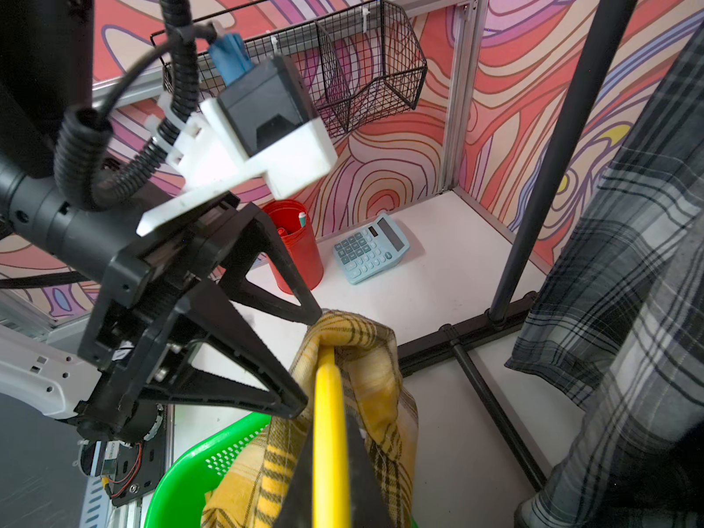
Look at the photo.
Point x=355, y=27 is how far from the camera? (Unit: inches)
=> roughly 19.3 inches
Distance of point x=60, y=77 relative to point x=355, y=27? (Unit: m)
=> roughly 0.495 meters
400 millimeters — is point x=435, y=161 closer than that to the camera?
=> no
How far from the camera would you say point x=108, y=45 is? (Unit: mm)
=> roughly 405 millimeters
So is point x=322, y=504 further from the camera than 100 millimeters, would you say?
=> no
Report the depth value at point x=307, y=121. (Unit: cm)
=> roughly 12.0 centimeters
